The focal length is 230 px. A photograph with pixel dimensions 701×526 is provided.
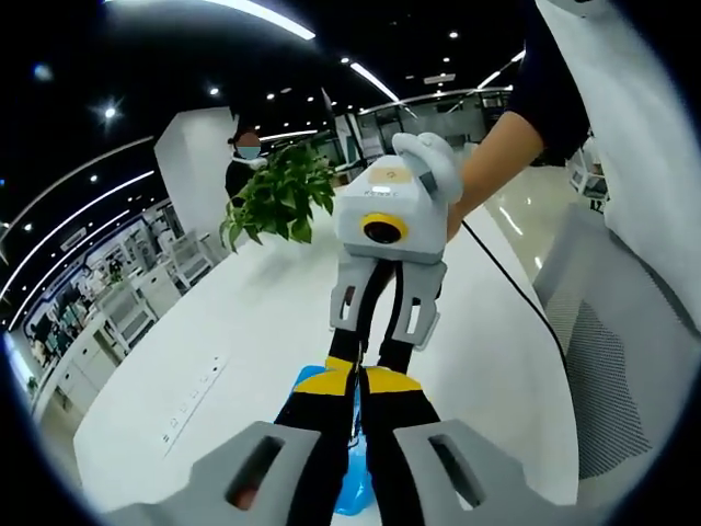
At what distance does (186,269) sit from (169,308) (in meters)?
0.528

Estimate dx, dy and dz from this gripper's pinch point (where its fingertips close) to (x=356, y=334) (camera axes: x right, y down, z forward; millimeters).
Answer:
(-2, -8, 46)

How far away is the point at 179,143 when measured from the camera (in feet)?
7.135

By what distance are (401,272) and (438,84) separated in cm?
660.8

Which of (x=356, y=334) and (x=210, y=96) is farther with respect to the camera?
(x=210, y=96)

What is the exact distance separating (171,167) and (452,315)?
386.8cm

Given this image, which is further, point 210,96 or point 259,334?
point 210,96

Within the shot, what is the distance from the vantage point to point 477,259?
1.471 feet

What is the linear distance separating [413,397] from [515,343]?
27.4 cm

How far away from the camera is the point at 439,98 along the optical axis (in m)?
4.555

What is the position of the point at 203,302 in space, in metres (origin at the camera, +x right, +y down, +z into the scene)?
(-0.542, 0.138, 0.689)

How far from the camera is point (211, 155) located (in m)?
2.565

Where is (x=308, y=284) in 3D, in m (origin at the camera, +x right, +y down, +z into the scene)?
(-0.119, 0.051, 0.580)

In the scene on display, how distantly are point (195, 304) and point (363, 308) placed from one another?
807 millimetres

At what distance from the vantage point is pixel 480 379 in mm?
233

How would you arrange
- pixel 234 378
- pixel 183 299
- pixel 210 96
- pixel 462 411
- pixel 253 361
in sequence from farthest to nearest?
pixel 210 96, pixel 183 299, pixel 253 361, pixel 234 378, pixel 462 411

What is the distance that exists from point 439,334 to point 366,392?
0.271 meters

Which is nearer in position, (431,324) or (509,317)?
(431,324)

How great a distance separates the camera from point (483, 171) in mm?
210

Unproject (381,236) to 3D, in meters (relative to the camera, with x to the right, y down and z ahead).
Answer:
(0.016, -0.017, 0.138)

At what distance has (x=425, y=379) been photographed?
0.865 ft

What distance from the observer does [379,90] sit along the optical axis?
171.41 inches

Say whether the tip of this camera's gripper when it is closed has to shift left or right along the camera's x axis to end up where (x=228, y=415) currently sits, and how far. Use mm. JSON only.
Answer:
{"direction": "left", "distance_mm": 209}

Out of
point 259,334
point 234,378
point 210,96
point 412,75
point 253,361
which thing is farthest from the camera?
point 412,75

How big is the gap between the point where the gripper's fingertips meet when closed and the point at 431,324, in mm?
63

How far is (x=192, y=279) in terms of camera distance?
2.219 m

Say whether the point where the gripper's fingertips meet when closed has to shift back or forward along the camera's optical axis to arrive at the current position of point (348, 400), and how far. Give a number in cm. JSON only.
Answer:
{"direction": "back", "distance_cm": 3.3}
